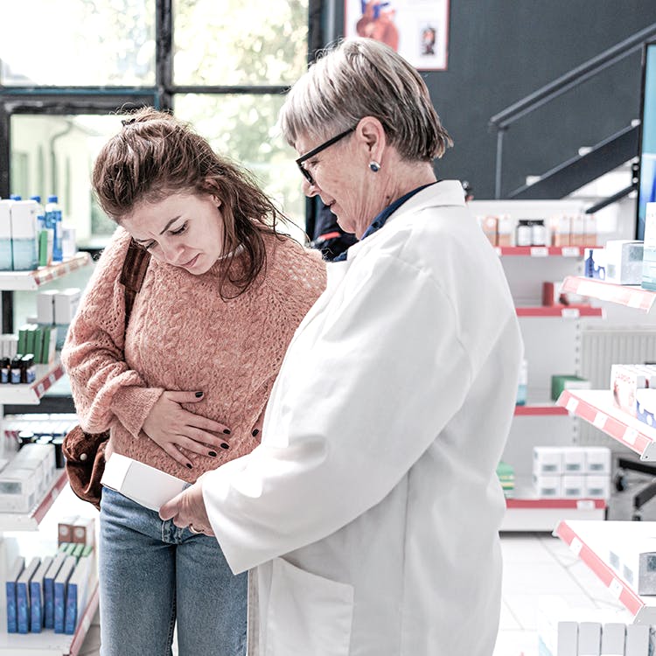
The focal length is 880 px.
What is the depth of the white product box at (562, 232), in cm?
535.2
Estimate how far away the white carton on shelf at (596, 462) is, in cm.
514.1
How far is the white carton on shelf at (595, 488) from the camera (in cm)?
517.6
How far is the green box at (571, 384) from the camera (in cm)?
543.0
